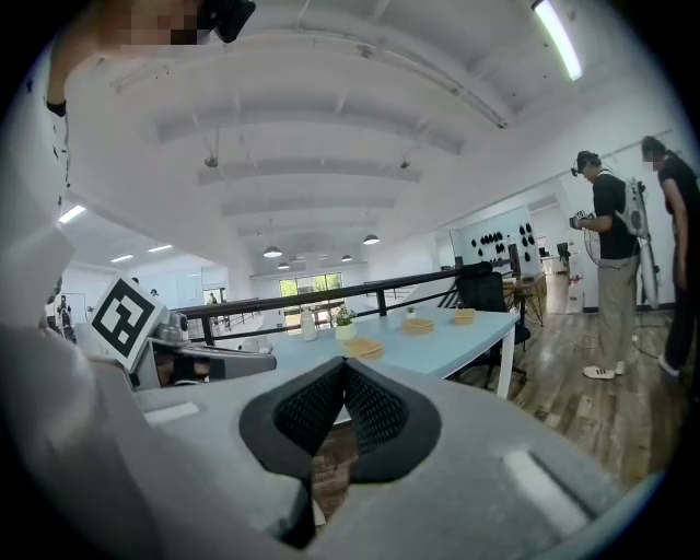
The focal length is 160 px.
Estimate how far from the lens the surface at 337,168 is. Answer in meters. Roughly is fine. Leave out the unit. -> 3.5
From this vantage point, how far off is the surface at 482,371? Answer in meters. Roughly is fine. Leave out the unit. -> 1.3
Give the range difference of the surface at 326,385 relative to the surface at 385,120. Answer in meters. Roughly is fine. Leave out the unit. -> -2.2
